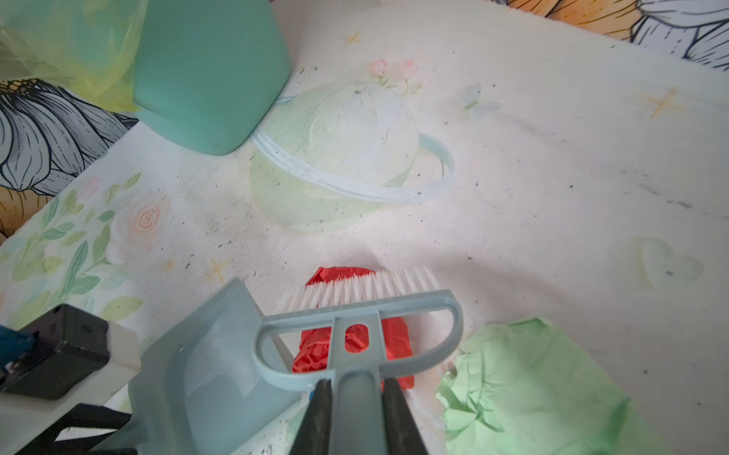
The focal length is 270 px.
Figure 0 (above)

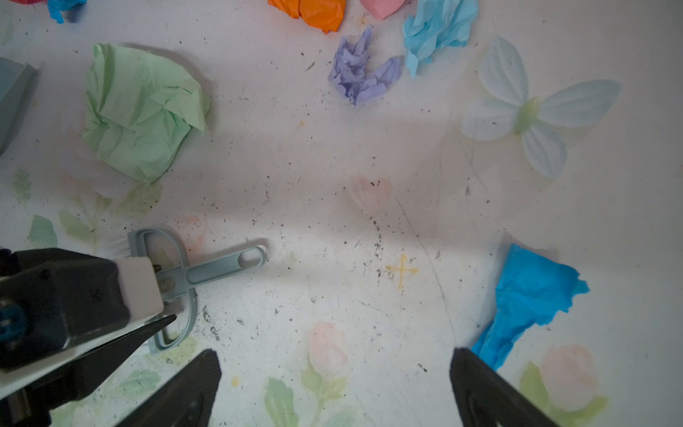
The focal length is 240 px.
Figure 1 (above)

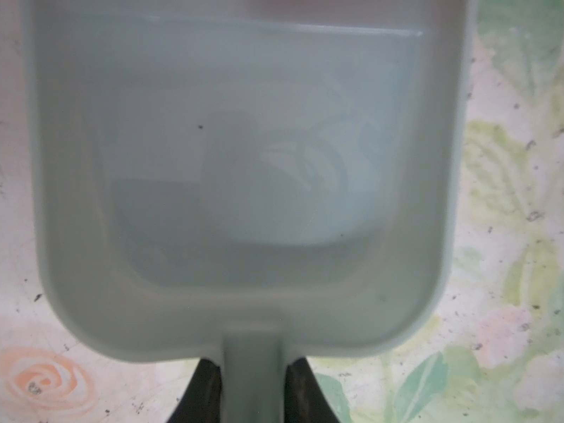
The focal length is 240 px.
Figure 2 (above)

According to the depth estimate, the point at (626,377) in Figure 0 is seventeen centimetres from the camera.
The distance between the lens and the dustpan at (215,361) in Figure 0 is twenty-four centimetres.
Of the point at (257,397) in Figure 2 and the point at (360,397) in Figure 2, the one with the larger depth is the point at (360,397) in Figure 2.
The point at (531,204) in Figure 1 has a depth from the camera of nineteen centimetres.
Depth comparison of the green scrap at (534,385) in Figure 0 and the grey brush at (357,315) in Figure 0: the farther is the green scrap.
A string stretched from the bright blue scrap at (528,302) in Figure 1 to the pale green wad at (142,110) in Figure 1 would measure thirty-five centimetres.
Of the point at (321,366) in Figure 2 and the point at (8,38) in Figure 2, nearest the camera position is the point at (8,38) in Figure 2.
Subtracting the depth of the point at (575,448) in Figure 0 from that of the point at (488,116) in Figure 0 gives twelve centimetres.
